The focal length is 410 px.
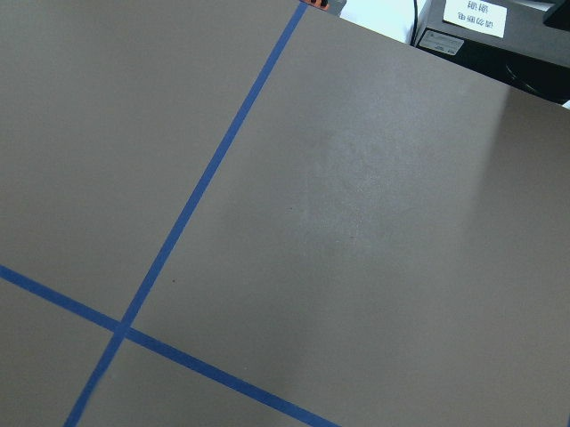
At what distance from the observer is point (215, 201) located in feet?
1.322

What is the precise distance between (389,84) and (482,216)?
17.1cm

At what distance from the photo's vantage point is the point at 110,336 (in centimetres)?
36.3

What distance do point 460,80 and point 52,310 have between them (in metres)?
0.475

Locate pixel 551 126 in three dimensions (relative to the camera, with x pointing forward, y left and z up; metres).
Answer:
(0.447, -0.291, 0.093)

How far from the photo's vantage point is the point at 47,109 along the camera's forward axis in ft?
1.376

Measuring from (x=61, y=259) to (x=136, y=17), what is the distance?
0.902ft

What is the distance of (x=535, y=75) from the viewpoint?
53.1 cm

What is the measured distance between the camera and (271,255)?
15.41 inches

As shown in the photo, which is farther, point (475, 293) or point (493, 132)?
point (493, 132)

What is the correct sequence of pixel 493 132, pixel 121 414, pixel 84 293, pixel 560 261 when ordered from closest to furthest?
pixel 121 414
pixel 84 293
pixel 560 261
pixel 493 132

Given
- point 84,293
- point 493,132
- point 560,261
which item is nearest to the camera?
point 84,293

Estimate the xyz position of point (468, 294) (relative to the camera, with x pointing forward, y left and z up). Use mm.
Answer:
(391, -175, -79)

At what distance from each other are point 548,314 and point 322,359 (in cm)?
22.1

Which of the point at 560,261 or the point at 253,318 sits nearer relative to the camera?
the point at 253,318

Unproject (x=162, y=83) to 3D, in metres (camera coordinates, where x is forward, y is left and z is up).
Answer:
(0.435, 0.130, 0.137)

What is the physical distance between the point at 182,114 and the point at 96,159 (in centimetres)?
9.6

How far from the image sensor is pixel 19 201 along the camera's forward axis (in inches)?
15.42

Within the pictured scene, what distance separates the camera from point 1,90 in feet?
1.387

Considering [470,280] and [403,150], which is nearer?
[470,280]

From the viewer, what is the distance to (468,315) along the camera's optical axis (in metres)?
0.386

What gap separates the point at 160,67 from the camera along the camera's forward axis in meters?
0.441

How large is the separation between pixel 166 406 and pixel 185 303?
3.43 inches
